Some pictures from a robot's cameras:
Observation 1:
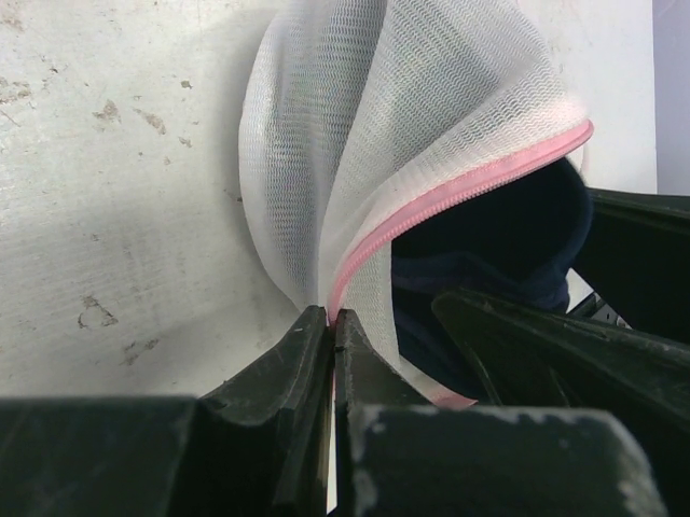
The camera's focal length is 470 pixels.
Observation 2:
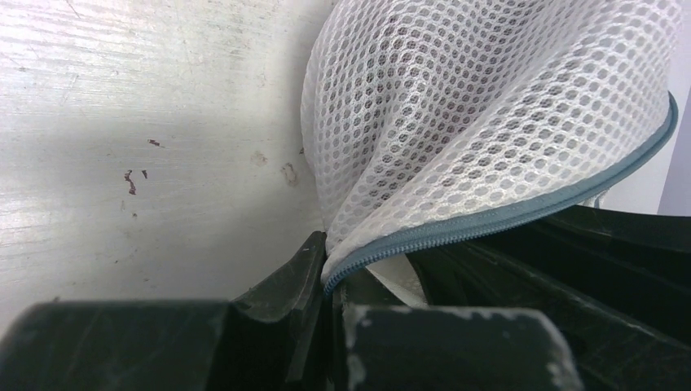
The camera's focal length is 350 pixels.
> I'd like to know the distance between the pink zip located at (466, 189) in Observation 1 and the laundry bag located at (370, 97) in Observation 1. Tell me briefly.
Around 4.6 cm.
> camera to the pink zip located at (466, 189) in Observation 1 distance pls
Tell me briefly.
Maybe 12.5 cm.
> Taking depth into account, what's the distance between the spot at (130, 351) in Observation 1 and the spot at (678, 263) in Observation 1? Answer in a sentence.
I get 20.3 cm.
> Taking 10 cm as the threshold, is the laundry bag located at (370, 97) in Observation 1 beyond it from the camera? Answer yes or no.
yes
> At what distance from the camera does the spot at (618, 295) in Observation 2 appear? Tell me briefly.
Somewhere near 12.6 cm.
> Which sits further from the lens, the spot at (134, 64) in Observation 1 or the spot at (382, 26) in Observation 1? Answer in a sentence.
The spot at (134, 64) in Observation 1 is further away.
